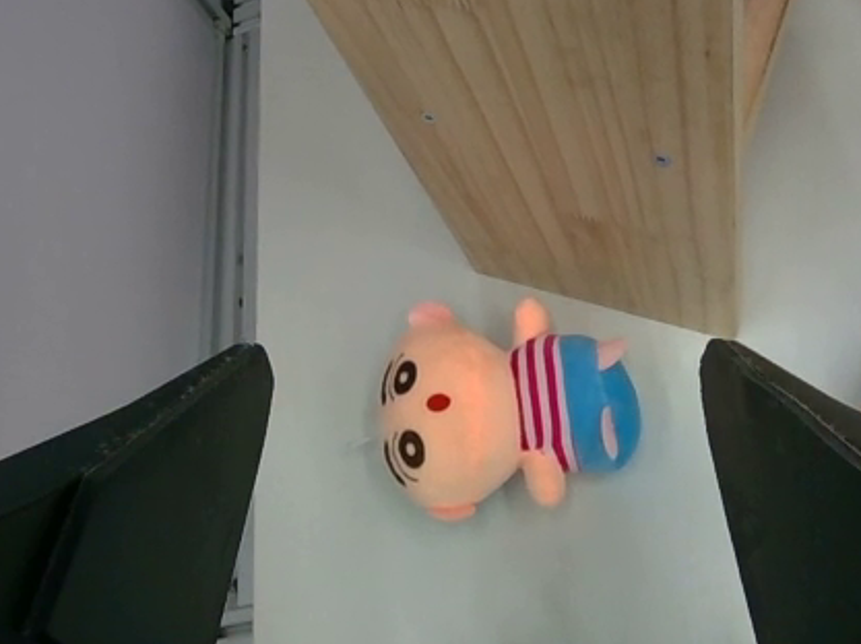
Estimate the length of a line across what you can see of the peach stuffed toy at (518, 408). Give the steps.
Physical span ≈ 15.9 cm
Opposite edges: (380, 414), (636, 404)
Span in pixels = √((636 − 380)² + (414 − 404)²) = 256 px
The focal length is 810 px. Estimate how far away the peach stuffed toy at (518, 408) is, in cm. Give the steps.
Depth = focal length × physical span / span in pixels = 810 × 15.9 / 256 = 50.3 cm
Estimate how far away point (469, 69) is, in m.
0.380
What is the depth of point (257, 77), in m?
0.816
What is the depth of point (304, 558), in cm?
56.1
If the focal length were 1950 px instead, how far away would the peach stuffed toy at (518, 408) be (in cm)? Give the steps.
Depth = focal length × physical span / span in pixels = 1950 × 15.9 / 256 = 121.1 cm
